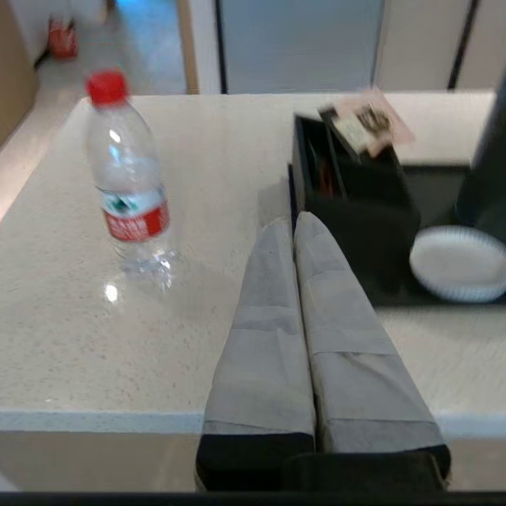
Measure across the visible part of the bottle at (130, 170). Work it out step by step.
True size ≈ 5.2 cm
Edges: (94, 179), (158, 165)
Size in the image = sqrt((158 - 94)^2 + (179 - 165)^2) = 66 px
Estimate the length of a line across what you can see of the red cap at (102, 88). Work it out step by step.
True size ≈ 2.7 cm
Edges: (87, 91), (125, 84)
Size in the image = sqrt((125 - 87)^2 + (91 - 84)^2) = 39 px
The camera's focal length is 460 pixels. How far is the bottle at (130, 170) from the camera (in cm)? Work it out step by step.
Distance = focal length * true size / size in the image = 460 * 5.2 / 66 = 36.2 cm
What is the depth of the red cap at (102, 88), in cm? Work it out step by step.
Distance = focal length * true size / size in the image = 460 * 2.7 / 39 = 31.8 cm
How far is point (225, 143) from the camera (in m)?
0.680
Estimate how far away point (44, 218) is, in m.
0.566
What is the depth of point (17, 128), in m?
2.363
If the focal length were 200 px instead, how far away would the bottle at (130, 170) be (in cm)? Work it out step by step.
Distance = focal length * true size / size in the image = 200 * 5.2 / 66 = 15.8 cm
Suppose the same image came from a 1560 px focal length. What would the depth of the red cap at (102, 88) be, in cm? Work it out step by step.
Distance = focal length * true size / size in the image = 1560 * 2.7 / 39 = 108.0 cm
